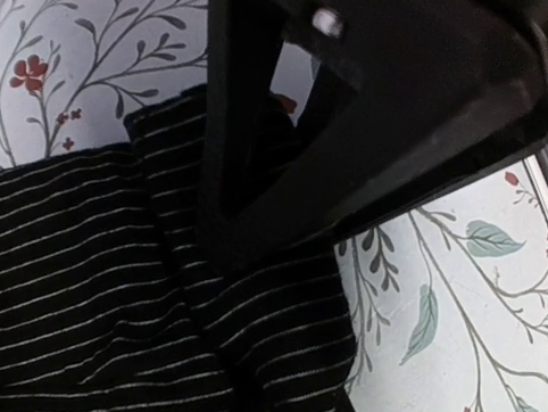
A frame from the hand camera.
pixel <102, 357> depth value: 96 mm.
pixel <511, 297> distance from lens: 132 mm.
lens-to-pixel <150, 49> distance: 125 mm.
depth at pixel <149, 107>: 109 mm.
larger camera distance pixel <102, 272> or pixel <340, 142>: Pixel <102, 272>.
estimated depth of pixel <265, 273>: 94 mm.
